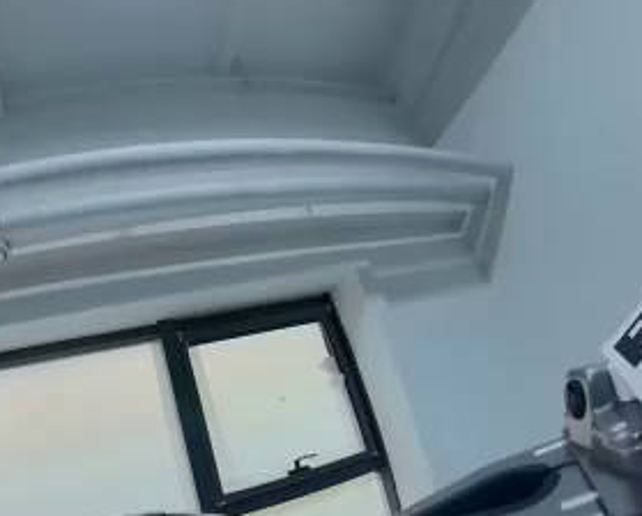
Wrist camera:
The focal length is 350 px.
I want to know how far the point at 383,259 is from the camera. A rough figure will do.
197 centimeters
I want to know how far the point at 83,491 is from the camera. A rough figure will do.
96 centimeters
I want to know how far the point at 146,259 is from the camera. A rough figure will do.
135 centimeters
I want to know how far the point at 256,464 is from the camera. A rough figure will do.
138 centimeters
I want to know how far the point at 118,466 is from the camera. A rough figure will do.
109 centimeters
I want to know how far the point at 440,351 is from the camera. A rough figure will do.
177 centimeters
